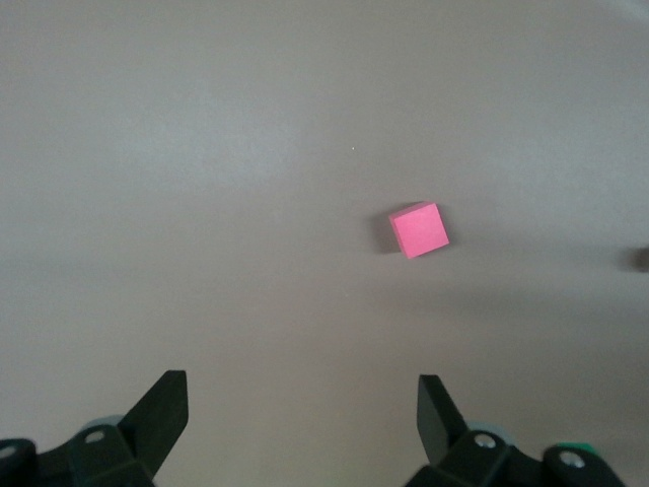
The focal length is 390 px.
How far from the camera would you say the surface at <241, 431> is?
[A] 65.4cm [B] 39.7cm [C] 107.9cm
A
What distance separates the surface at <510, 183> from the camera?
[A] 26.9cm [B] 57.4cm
B
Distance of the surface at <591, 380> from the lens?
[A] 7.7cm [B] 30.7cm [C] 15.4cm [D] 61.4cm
D
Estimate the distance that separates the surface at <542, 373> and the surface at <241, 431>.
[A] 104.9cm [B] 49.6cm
B
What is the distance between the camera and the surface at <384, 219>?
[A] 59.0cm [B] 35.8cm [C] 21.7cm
A
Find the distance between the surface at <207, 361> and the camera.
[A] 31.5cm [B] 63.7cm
B
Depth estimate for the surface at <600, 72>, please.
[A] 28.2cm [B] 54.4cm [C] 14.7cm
B
